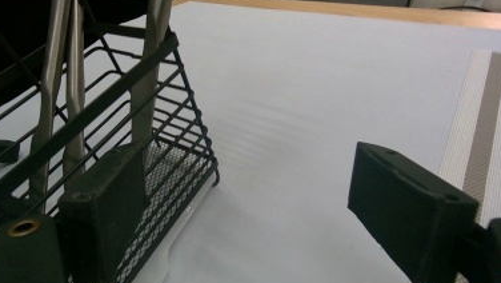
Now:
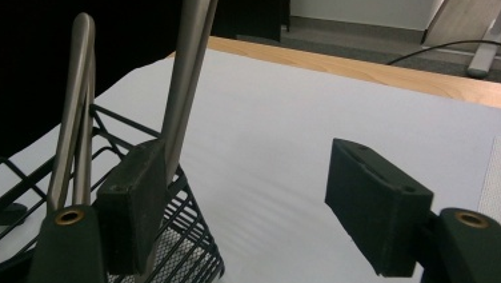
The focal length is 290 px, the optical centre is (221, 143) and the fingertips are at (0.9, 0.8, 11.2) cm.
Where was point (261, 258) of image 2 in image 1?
[254, 166]
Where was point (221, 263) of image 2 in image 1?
[216, 166]
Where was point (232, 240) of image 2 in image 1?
[224, 155]
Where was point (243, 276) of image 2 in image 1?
[238, 183]
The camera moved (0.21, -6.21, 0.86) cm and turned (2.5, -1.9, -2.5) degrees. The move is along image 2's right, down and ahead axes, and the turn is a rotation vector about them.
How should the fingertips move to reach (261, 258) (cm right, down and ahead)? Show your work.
In image 1: (254, 166)
Lens distortion: small
With the camera's turn undone = (254, 166) rotated by (-2.5, 1.9, 2.5) degrees = (263, 181)
Shift in y = 181 - 258 = -77 px
Pixels from centre = 181 - 143 = 38 px
Depth = (focal length · move down - pixels from centre · move ahead) / shift = (290 · (-6.21) - 38 · 0.86) / (-77) = (-1800.9 - 32.68) / (-77) = -1833.58 / (-77) = 23.8 cm
Right of the camera = (x - centre x) · depth / focal length = (261 - 221) · 23.8 / 290 = 3.3 cm
Down from the camera = (y - centre y) · depth / focal length = (258 - 143) · 23.8 / 290 = 9.4 cm
From the fingertips = (right, down, depth) - fingertips = (3.3, 9.4, 23.8) - (0.9, 0.8, 11.2) = (2.4, 8.6, 12.6) cm
Between the fingers? no
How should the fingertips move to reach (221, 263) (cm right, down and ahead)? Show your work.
In image 1: (216, 166)
Lens distortion: small
With the camera's turn undone = (216, 166) rotated by (-2.5, 1.9, 2.5) degrees = (224, 179)
Shift in y = 179 - 263 = -84 px
Pixels from centre = 179 - 143 = 36 px
Depth = (focal length · move down - pixels from centre · move ahead) / shift = (290 · (-6.21) - 36 · 0.86) / (-84) = (-1800.9 - 30.96) / (-84) = -1831.86 / (-84) = 21.8 cm
Right of the camera = (x - centre x) · depth / focal length = (221 - 221) · 21.8 / 290 = 0.0 cm
Down from the camera = (y - centre y) · depth / focal length = (263 - 143) · 21.8 / 290 = 9.0 cm
From the fingertips = (right, down, depth) - fingertips = (0.0, 9.0, 21.8) - (0.9, 0.8, 11.2) = (-0.9, 8.2, 10.6) cm
Between the fingers? no
